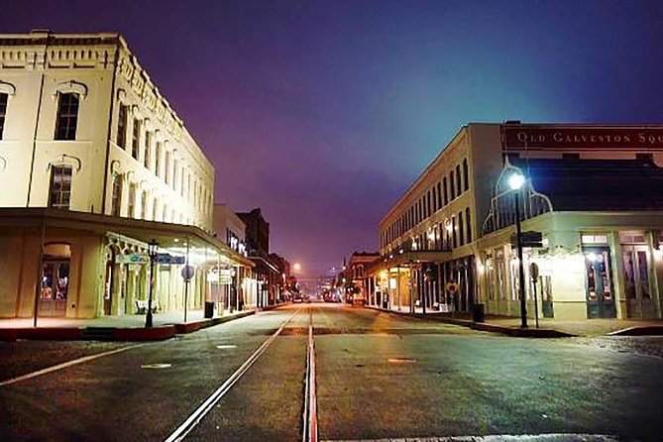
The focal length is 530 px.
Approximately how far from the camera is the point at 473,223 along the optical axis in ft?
122

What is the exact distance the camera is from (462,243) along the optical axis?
132 ft

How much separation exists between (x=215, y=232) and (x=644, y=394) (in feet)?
173

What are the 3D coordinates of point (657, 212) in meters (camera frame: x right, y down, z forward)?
(15.61, -0.40, 25.30)

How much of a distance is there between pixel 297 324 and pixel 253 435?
23424 mm

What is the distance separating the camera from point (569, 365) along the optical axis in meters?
11.3

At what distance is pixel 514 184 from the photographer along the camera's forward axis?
21.1m

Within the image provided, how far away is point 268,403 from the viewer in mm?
7465

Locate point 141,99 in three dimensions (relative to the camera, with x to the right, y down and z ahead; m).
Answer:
(-11.25, -7.18, 31.25)

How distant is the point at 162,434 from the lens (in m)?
5.79

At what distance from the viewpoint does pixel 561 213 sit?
2538cm

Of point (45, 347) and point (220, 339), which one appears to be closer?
point (45, 347)

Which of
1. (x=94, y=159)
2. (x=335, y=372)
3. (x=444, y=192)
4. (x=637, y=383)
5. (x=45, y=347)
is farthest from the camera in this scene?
(x=444, y=192)

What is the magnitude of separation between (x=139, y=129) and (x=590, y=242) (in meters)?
25.3

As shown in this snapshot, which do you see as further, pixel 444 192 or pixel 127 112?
pixel 444 192

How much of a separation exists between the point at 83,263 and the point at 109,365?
14.8 m

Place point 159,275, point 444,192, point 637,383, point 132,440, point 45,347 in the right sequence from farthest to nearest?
point 444,192 > point 159,275 > point 45,347 > point 637,383 > point 132,440

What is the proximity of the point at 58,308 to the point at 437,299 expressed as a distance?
31147 millimetres

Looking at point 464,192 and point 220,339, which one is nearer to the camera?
point 220,339

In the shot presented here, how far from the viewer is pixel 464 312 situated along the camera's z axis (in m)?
37.4

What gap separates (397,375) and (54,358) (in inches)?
338

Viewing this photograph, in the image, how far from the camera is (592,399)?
754cm

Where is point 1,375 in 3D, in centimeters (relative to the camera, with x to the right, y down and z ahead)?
(-630, 294, 1009)
